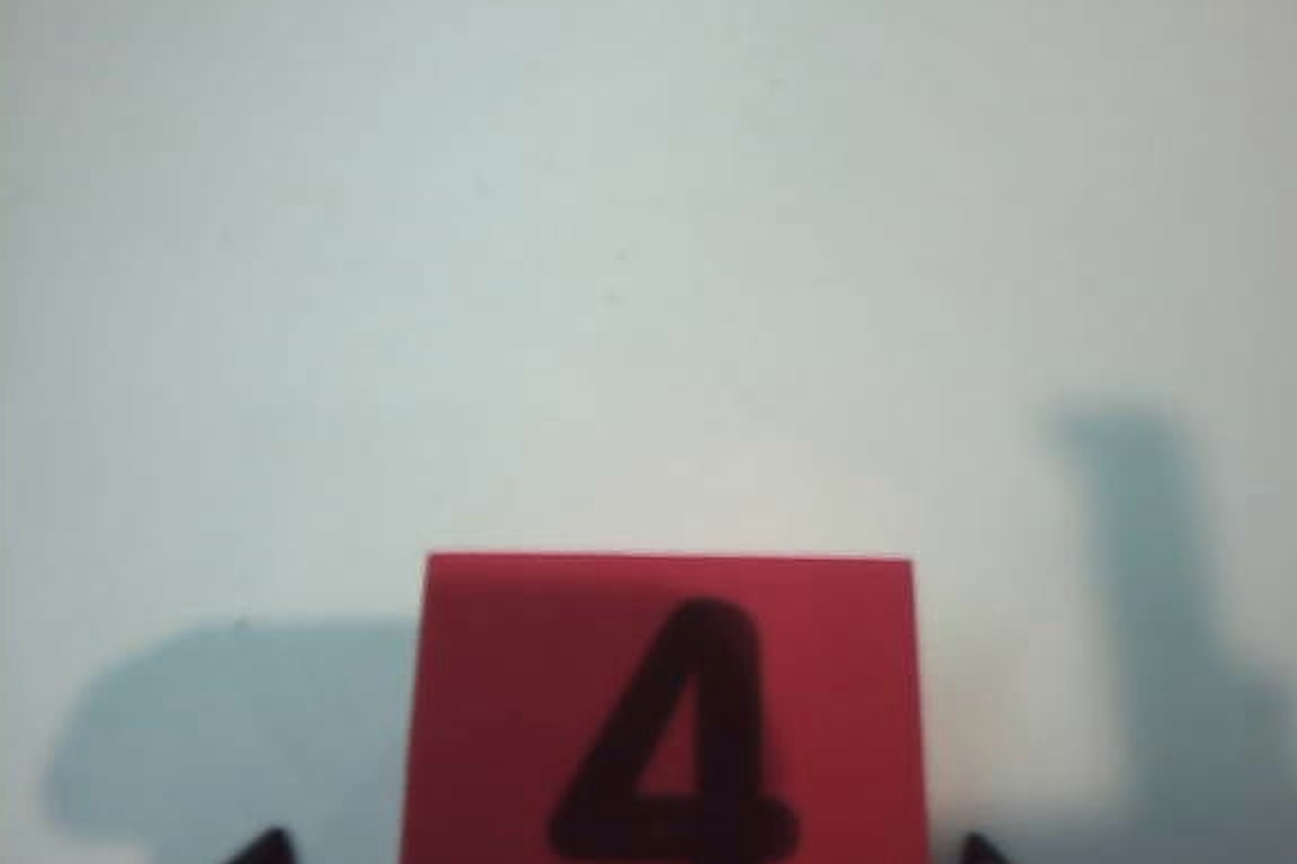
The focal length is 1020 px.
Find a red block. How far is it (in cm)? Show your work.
Location: (666, 774)
Edges: (409, 777), (921, 777)
Apparent size = 921 - 409 = 512 px
Physical size ≈ 4.8 cm
Distance from the camera = focal length * physical size / apparent size = 1020 * 4.8 / 512 = 9.6 cm
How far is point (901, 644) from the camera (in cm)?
10.2
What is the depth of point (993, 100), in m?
0.179
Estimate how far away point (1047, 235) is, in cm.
17.2
